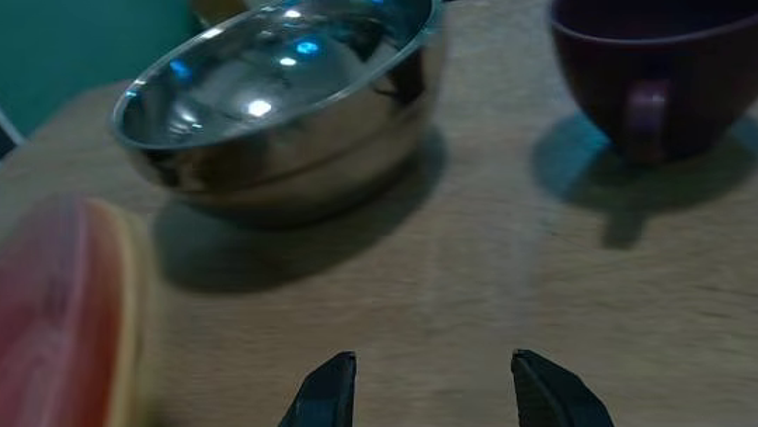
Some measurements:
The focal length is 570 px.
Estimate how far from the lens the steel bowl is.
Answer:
It's 33.9 centimeters away.
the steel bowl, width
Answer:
15.2 centimeters or so.
